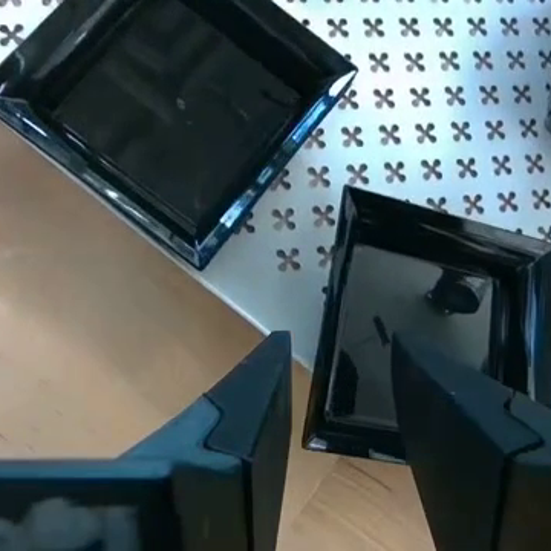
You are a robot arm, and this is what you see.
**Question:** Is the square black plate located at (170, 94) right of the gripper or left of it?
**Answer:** left

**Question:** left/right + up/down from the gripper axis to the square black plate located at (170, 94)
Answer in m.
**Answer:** left 0.044 m, up 0.054 m

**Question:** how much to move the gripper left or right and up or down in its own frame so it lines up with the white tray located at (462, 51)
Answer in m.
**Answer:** right 0.038 m, up 0.066 m

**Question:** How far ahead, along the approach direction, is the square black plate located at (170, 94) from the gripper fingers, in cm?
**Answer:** about 3.7 cm

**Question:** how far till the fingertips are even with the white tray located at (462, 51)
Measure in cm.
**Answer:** about 7.1 cm

